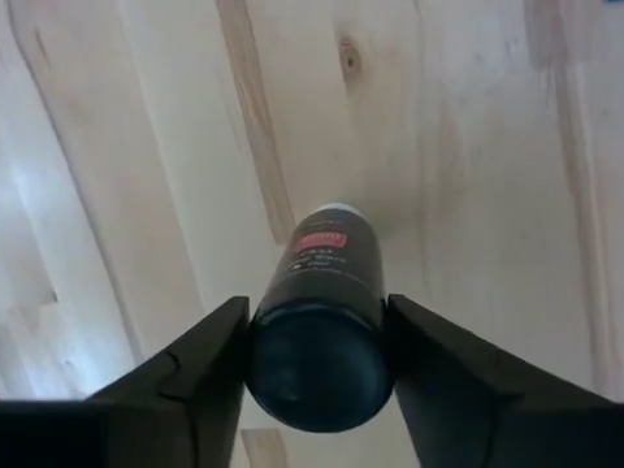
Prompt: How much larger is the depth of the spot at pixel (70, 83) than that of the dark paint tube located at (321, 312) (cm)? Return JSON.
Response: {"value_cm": 10.4}

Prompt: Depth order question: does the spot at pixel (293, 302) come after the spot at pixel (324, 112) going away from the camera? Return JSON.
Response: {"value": false}

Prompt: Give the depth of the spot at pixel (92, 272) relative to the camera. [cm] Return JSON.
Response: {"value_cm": 21.0}

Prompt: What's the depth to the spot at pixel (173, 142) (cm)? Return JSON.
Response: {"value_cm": 18.4}

